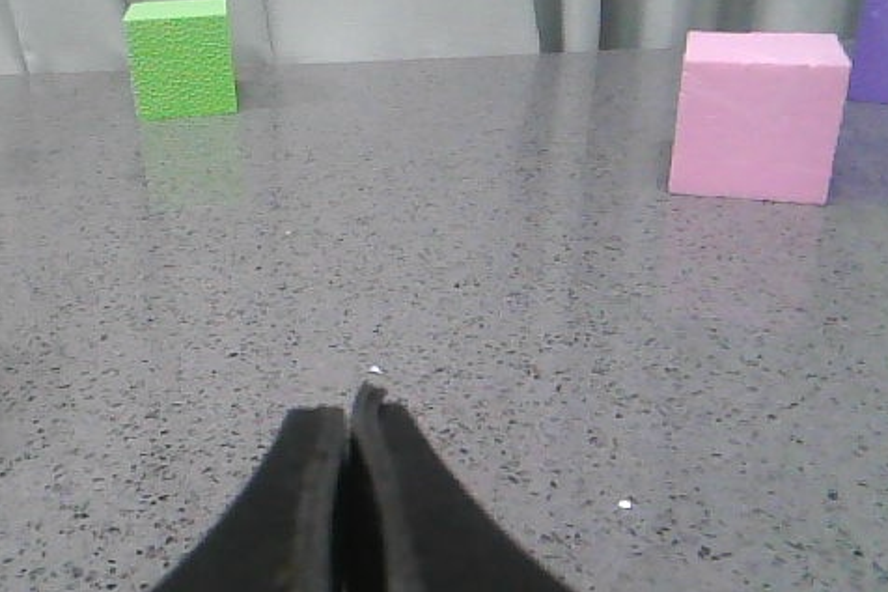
After the wrist spins the camera 180 degrees about its viewing axis, where does the pink cube near (760, 94) appear, left or right?
Answer:
left
To correct an aim that landed on the pink cube near (760, 94) when the green cube near (180, 38) was the target, which way in the image should it move, right or left?
Answer:
left
Which image direction, left or right, takes a centred tool toward the green cube near (180, 38)?
Answer:
left
